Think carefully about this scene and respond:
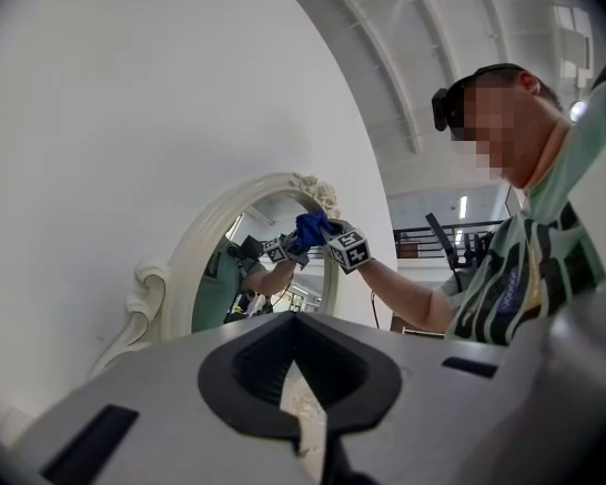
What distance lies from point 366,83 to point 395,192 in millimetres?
3691

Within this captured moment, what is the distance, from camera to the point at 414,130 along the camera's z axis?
412.0 centimetres

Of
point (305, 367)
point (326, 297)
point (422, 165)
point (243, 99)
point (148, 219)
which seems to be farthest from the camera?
point (422, 165)

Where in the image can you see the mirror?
(260, 261)

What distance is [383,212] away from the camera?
4.742 feet

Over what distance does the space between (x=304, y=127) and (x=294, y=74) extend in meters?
0.30

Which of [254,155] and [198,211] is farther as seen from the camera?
[254,155]

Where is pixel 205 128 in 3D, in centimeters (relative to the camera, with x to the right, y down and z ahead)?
(-21.0, -24.8, 28.2)

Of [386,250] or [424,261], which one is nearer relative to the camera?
[386,250]

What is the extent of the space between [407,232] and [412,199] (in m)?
1.61

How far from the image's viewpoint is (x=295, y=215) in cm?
51.4

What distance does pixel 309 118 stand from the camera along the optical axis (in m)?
0.59

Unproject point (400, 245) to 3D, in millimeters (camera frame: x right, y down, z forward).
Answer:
(2797, 124, 4504)

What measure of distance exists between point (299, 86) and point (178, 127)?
60.4 centimetres

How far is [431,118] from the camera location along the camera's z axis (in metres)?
3.66

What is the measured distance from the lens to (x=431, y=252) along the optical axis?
13.114 ft

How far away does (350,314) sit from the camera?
27.96 inches

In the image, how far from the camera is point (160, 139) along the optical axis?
0.704 ft
